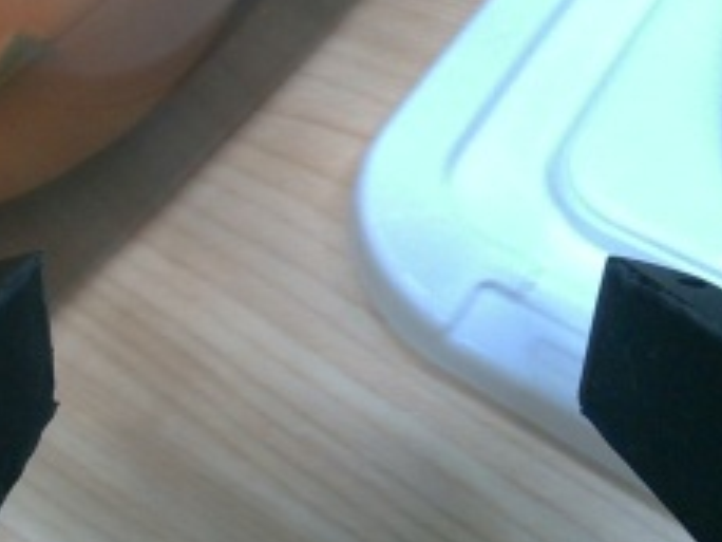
Operator: Between the surface at [273, 166] and the surface at [511, 423], how far is it? Tell me briefly.
Robot: roughly 79 mm
Operator: Camera-to-surface at [527, 496] range? Answer in a sentence.
Robot: It's 127 mm away.
Operator: What is the distance between the camera and the surface at [511, 423]? Answer in a sentence.
Robot: Its depth is about 134 mm.
Operator: Depth estimate for the surface at [273, 166], please. Tell me briefly.
Robot: Around 166 mm.
Operator: Is it the case that the surface at [565, 103] lies farther from the camera than the surface at [463, 213]? Return a boolean.
Robot: true
Operator: What distance separates the surface at [565, 103] from the surface at [349, 42]? Tell me briefly.
Robot: Somewhere around 59 mm.
